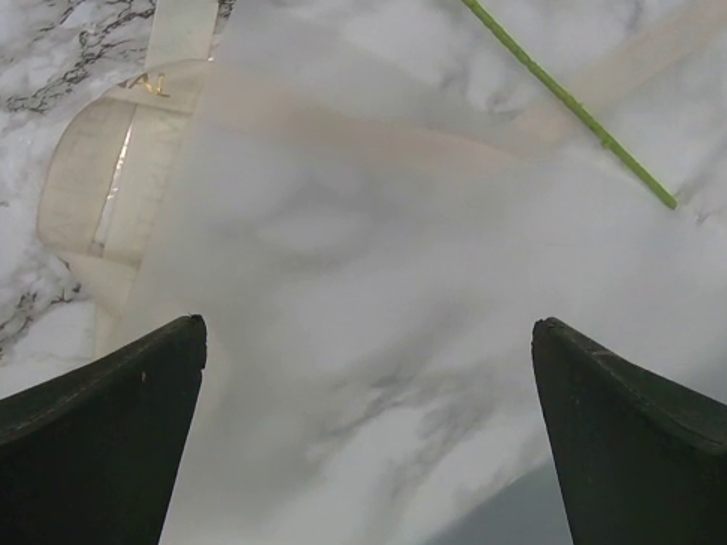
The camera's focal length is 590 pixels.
<question>How far is the cream ribbon at (x=117, y=174) from me, looking through this camera? Roughly is fine.</question>
<answer>Roughly 0.26 meters</answer>
<question>Measure the straight-line distance from the cream ribbon at (x=117, y=174) to the spot at (x=44, y=235). Roughly is fine.</question>
<answer>Roughly 0.04 meters</answer>
<question>Compute the norm of the vector from the spot at (x=440, y=93) to the spot at (x=301, y=458). Roughly is fine.</question>
<answer>Roughly 0.20 meters</answer>
